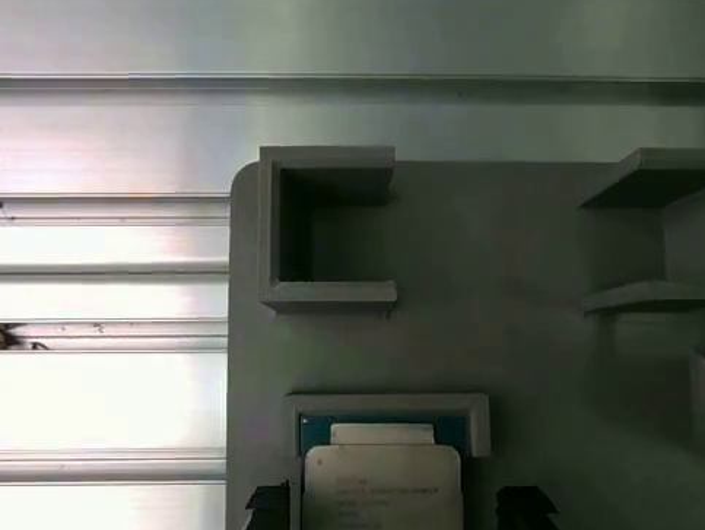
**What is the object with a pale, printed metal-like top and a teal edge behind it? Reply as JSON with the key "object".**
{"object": "computer processor chip"}

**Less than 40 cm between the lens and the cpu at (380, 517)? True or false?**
True

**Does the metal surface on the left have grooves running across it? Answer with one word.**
Yes

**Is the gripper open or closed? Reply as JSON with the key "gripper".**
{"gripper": "open"}

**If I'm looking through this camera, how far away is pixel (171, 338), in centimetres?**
18.0 cm

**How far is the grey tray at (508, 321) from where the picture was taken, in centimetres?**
17.4 cm

